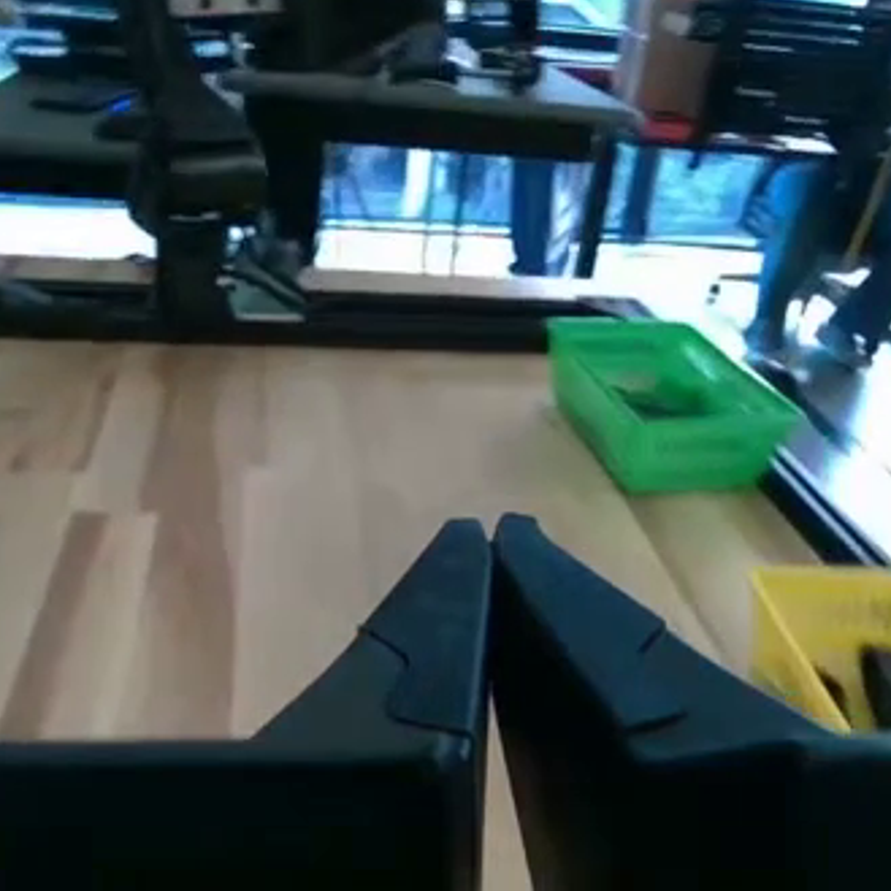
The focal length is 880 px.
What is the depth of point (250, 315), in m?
0.668
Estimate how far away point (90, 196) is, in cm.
93.8
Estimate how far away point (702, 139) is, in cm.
224.9
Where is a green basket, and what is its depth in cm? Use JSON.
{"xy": [632, 366], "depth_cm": 64.3}
